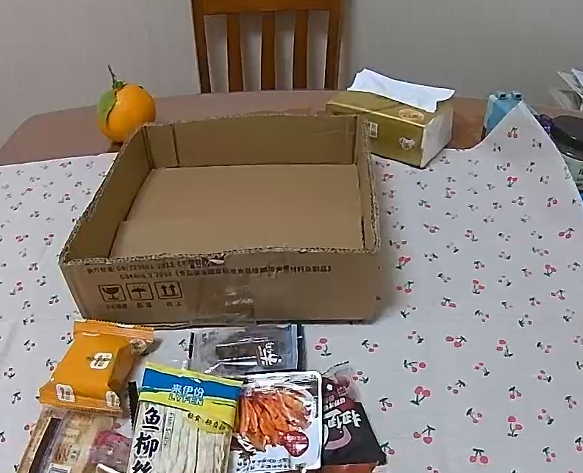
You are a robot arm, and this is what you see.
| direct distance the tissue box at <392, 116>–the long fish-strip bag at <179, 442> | 17.5 in. |
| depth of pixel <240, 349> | 16.1 in. |
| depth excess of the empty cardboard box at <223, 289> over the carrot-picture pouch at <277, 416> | 2.5 in. |
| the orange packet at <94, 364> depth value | 15.3 in. |
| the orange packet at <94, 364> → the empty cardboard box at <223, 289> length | 4.6 in. |
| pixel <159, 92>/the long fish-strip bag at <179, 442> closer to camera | The long fish-strip bag at <179, 442>. |
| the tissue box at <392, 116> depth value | 24.5 in. |
